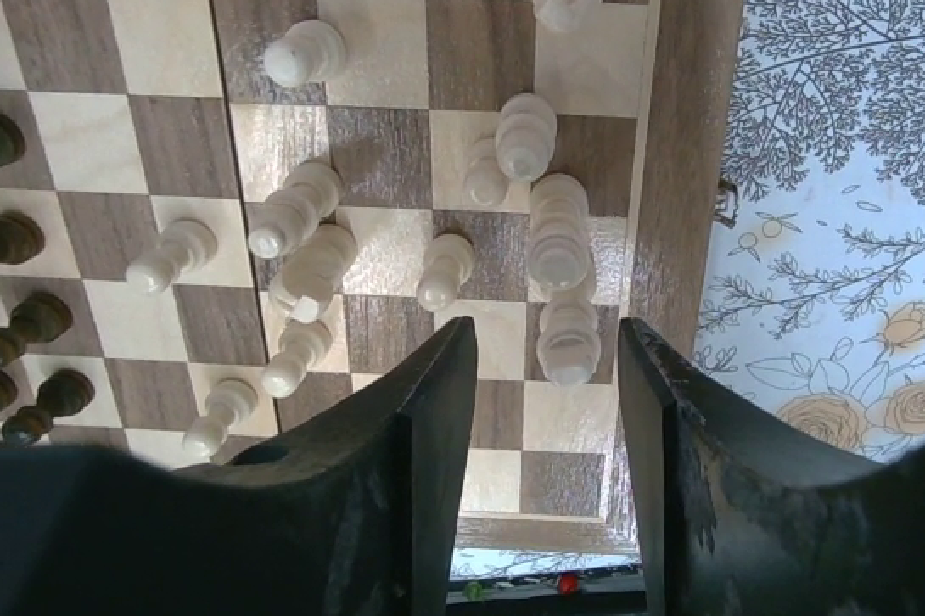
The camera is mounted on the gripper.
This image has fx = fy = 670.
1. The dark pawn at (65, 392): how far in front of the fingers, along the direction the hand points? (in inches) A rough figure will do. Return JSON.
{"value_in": 1}
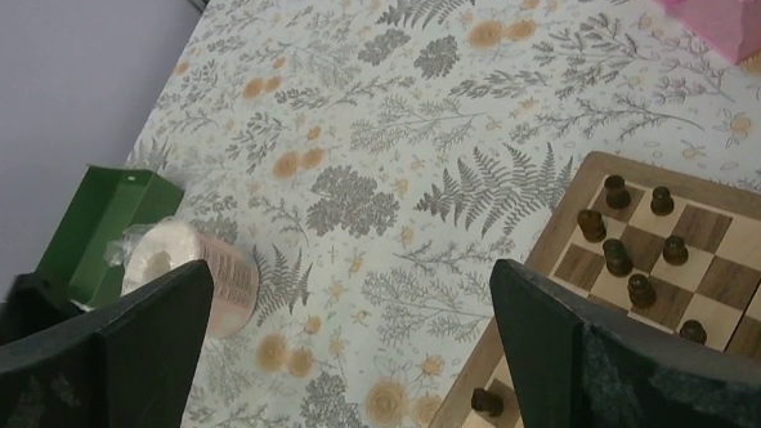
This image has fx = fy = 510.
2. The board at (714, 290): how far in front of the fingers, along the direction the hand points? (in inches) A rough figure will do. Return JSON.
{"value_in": 4}
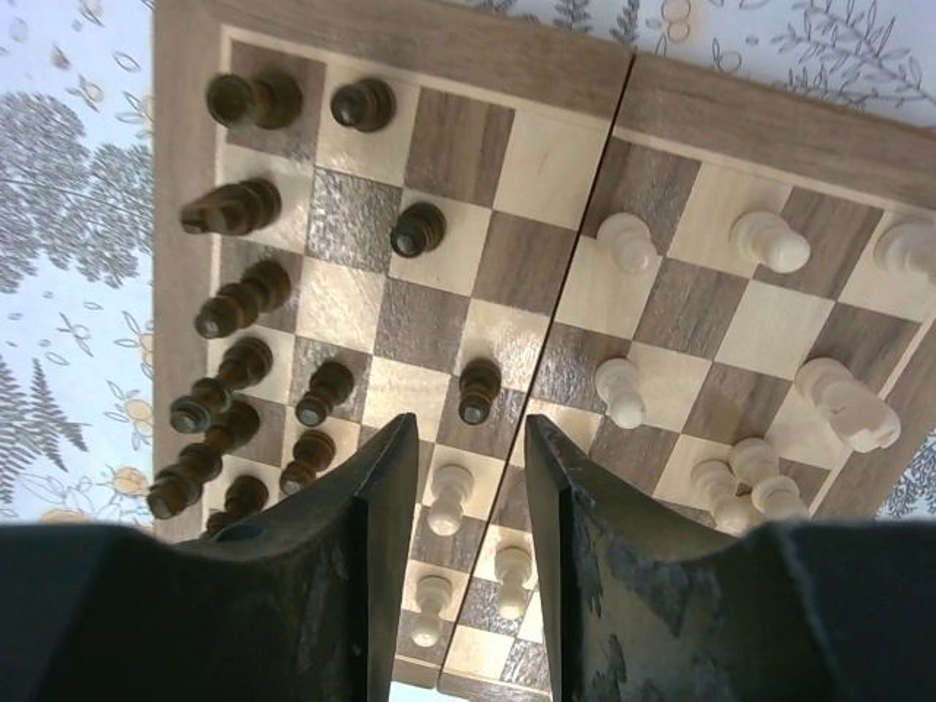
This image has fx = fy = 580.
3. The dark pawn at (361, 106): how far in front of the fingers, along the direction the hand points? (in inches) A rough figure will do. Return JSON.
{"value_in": 3}
